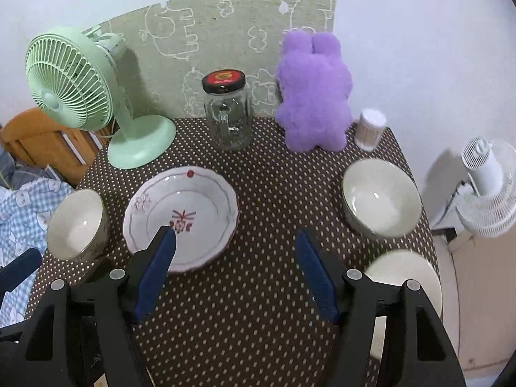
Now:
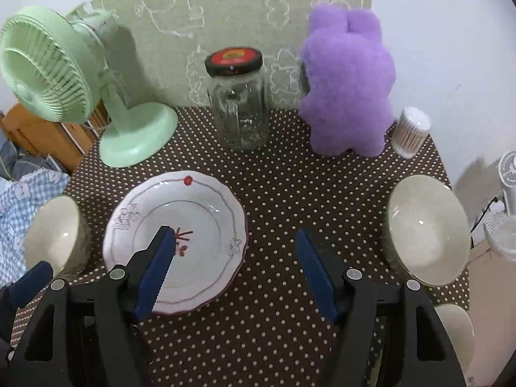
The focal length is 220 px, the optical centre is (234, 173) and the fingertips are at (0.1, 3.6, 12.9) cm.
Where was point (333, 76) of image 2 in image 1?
[302, 89]
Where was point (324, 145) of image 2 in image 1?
[296, 143]
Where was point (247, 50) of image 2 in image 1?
[234, 72]
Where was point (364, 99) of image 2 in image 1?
[328, 106]
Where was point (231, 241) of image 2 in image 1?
[227, 215]
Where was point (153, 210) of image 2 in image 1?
[163, 198]
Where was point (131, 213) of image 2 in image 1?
[145, 201]
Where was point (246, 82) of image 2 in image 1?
[233, 97]
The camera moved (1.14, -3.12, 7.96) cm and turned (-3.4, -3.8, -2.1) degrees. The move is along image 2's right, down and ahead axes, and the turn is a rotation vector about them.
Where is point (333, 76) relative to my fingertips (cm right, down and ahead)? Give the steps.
Same point in image 1: (302, 89)
Lens distortion: too large to triangulate
Depth by eye ≈ 23.4 cm
Right of the camera ≈ 12.4 cm
Down from the camera ≈ -12.1 cm
Offset = (right, down, depth) − fingertips = (12.4, -12.1, 23.4) − (0.1, 3.6, 12.9) = (12.3, -15.7, 10.5) cm
If I closed now, would that point be between the fingertips? no
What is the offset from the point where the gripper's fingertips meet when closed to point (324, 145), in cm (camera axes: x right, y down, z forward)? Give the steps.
Same point in image 1: (296, 143)
Lens distortion: too large to triangulate
Depth by eye ≈ 28.6 cm
Right of the camera ≈ 12.6 cm
Down from the camera ≈ -4.0 cm
Offset = (right, down, depth) − fingertips = (12.6, -4.0, 28.6) − (0.1, 3.6, 12.9) = (12.5, -7.6, 15.7) cm
If I closed now, would that point be between the fingertips? no
